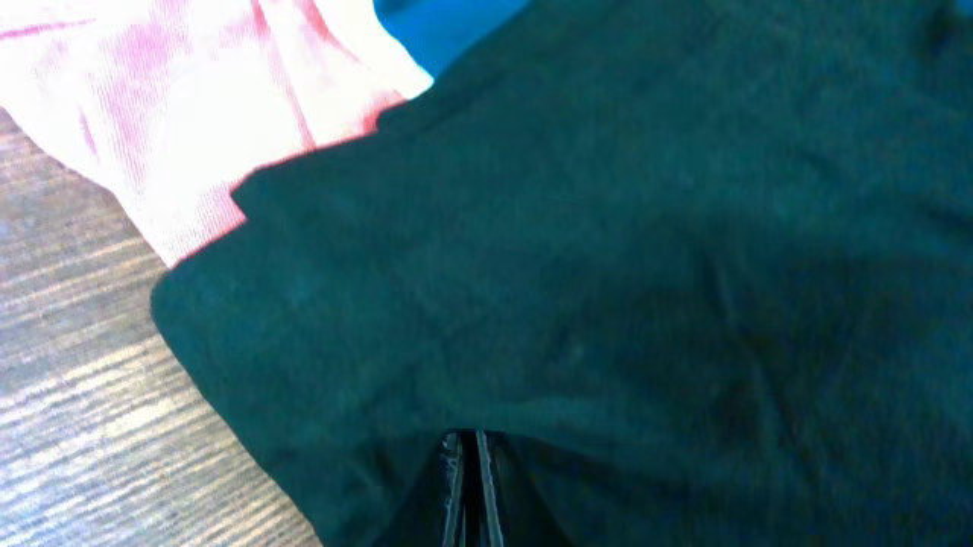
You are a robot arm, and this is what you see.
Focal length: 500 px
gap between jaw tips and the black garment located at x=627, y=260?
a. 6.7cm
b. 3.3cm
a
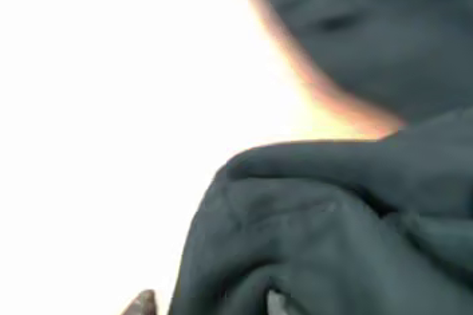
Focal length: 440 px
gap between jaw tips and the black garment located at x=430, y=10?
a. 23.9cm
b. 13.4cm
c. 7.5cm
a
